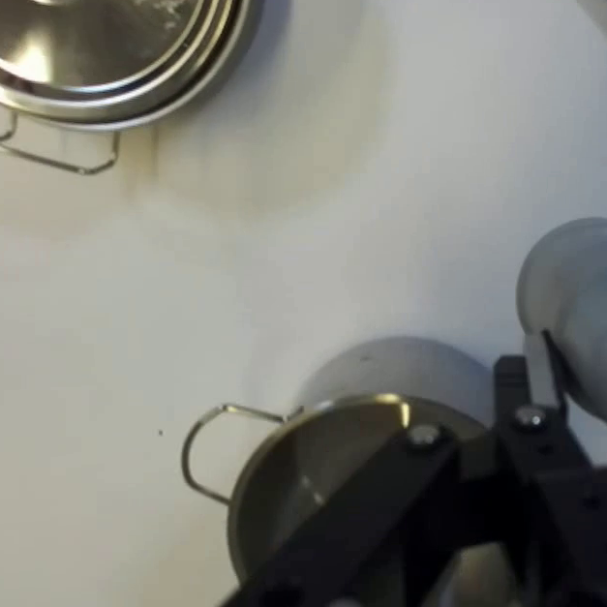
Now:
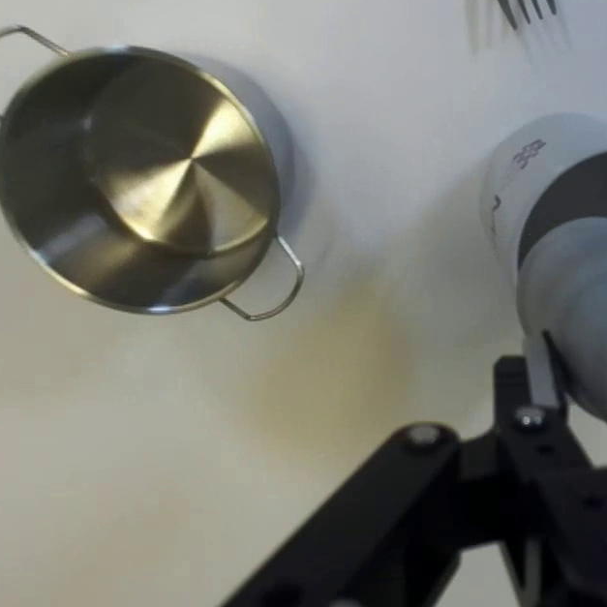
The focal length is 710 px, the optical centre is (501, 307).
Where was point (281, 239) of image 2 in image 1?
hidden
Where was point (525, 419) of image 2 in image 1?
on the gripper
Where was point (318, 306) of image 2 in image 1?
hidden
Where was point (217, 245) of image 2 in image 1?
hidden
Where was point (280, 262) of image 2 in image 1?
hidden
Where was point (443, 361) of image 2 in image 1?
out of view
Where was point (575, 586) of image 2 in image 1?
on the gripper
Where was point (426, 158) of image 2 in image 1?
out of view
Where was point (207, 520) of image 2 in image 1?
out of view
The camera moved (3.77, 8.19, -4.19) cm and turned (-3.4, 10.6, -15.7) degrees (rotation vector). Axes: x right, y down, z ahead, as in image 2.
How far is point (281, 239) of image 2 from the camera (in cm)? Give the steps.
In image 1: hidden, so can't triangulate
Depth ≈ 31.9 cm
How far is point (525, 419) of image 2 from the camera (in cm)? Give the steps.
In image 1: it moves with the camera, so can't triangulate
Depth ≈ 12.5 cm
